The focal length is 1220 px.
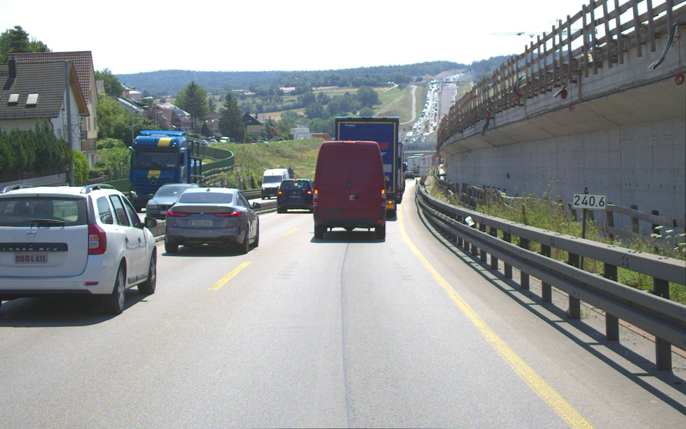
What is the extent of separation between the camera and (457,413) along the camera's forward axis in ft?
27.0

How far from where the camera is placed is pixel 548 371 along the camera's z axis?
1035 cm

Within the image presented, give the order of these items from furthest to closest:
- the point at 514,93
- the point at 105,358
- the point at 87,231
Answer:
the point at 514,93, the point at 87,231, the point at 105,358

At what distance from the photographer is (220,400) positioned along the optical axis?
8.87 m

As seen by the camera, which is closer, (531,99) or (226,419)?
(226,419)

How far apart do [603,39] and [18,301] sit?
1732cm

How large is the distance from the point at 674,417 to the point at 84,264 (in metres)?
7.04

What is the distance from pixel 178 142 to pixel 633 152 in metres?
32.2

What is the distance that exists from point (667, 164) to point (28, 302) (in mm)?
17054

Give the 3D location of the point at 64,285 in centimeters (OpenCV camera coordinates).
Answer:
(-296, 80, 1316)

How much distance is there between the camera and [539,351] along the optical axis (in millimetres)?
11608

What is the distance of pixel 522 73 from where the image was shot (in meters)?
43.4

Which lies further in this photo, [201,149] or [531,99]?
[201,149]

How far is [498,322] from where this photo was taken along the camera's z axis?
1414 centimetres

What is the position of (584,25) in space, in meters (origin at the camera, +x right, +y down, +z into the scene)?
(6.18, -4.65, 31.02)

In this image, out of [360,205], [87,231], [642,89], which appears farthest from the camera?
[360,205]

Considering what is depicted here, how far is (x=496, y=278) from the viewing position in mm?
20318

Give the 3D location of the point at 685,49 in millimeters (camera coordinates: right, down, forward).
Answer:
(6105, -2818, 21650)

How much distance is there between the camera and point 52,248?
1322 centimetres

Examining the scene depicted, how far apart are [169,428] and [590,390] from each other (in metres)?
3.51

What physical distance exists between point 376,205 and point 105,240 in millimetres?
18952

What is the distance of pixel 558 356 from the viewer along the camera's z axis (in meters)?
11.4

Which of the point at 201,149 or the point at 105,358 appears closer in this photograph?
the point at 105,358
